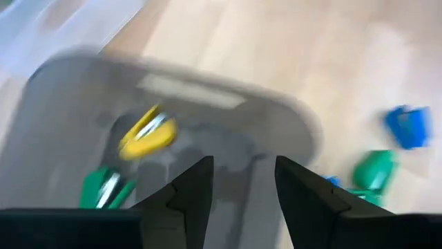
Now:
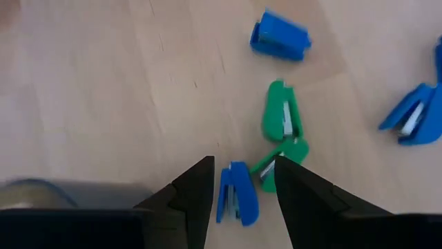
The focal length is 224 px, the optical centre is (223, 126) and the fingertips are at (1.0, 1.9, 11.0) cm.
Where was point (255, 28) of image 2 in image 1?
[397, 108]
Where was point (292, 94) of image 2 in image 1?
[392, 167]
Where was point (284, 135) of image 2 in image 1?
[369, 187]
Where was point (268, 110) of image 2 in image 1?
[366, 164]
